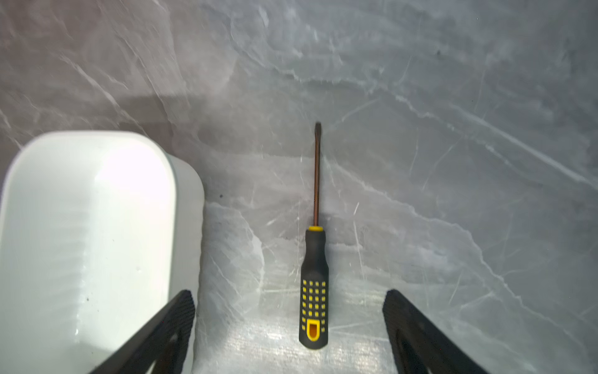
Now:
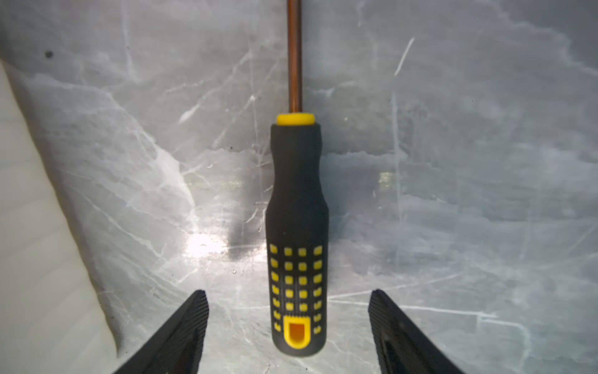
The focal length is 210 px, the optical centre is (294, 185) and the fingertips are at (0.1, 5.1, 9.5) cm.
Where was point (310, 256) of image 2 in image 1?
[320, 286]
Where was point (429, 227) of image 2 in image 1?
[378, 284]
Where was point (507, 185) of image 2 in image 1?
[409, 264]
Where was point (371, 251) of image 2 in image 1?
[351, 296]
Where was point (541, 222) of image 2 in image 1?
[430, 285]
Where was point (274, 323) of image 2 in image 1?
[302, 325]
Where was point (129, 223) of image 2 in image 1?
[228, 272]
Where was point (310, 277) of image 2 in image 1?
[320, 297]
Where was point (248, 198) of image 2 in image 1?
[291, 262]
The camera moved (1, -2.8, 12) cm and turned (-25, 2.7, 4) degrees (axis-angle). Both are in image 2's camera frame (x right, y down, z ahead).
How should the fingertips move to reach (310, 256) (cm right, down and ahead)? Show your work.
Match in image 1: (320, 286)
Lens distortion: small, but non-square pixels can throw off triangulation
Depth by eye ≈ 7.5 cm
Right of the camera ≈ 0.6 cm
Down from the camera ≈ 2.4 cm
From the fingertips = (right, down, depth) − fingertips = (0.6, 2.4, 7.5) − (0.1, 5.1, 9.5) = (0.5, -2.7, -2.0) cm
If I closed now, would that point be between the fingertips? no
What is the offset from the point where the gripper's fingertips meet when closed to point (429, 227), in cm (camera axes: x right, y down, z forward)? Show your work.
Match in image 1: (378, 284)
Lens distortion: small
Corrected for the turn = (378, 284) rotated by (25, -2.7, -4) degrees = (363, 180)
Disparity in x = 363 − 429 = -66 px
Pixels from centre = 363 − 294 = 69 px
Depth = (focal length × move right − pixels from centre × move ahead) ÷ disparity = (210 × 1 − 69 × 12) ÷ (-66) = (210 − 828) ÷ (-66) = -618 ÷ (-66) = 9.4 cm
Right of the camera ≈ 6.1 cm
Down from the camera ≈ 1.7 cm
From the fingertips = (right, down, depth) − fingertips = (6.1, 1.7, 9.4) − (0.1, 5.1, 9.5) = (6.0, -3.4, -0.1) cm
If I closed now, would that point be between the fingertips? no
